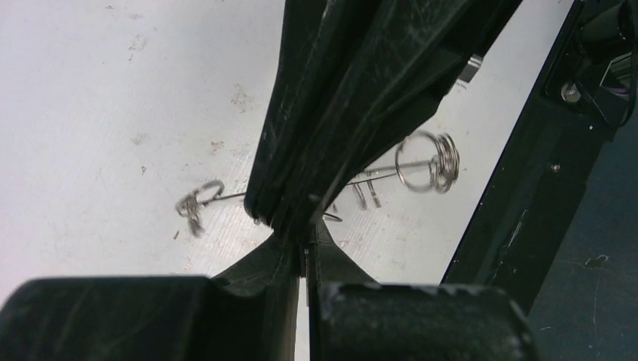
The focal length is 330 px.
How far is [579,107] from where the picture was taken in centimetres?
45.1

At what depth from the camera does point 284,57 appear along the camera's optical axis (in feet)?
0.259

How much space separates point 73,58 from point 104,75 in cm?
4.3

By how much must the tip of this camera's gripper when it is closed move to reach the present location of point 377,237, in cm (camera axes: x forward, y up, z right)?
(28.7, -5.4, 8.6)

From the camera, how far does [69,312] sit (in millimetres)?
31

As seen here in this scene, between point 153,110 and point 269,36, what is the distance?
17.5 centimetres

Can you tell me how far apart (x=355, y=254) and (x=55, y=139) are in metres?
0.408

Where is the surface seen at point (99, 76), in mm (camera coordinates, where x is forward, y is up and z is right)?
(404, 136, -273)

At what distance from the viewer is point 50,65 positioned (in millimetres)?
399

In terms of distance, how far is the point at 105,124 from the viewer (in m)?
0.406

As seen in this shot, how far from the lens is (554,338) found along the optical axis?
1.506ft

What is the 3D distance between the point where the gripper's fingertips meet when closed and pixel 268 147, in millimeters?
69

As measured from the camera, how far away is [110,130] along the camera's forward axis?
1.333 feet

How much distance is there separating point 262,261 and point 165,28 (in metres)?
0.426

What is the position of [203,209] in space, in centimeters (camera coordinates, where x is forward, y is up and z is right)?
(41.8, -3.2, -14.6)

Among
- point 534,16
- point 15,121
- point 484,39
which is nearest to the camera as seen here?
point 484,39

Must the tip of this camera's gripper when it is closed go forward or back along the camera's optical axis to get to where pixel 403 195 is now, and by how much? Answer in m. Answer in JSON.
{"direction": "forward", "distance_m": 0.289}

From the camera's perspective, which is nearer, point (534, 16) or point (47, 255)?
point (47, 255)

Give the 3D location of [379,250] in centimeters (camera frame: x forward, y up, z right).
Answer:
(43.8, -8.9, 8.4)

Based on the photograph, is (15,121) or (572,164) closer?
(15,121)

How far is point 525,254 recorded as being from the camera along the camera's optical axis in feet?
1.482

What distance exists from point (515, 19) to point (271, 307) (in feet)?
1.771

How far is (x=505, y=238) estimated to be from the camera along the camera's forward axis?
17.68 inches

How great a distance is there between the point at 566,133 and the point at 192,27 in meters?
0.527

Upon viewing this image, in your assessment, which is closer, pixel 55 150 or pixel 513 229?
pixel 55 150

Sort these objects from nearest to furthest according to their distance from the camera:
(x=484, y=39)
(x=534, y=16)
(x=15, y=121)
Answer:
1. (x=484, y=39)
2. (x=15, y=121)
3. (x=534, y=16)

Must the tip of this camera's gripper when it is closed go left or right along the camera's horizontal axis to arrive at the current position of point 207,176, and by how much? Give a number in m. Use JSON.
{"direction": "left", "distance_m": 0.136}
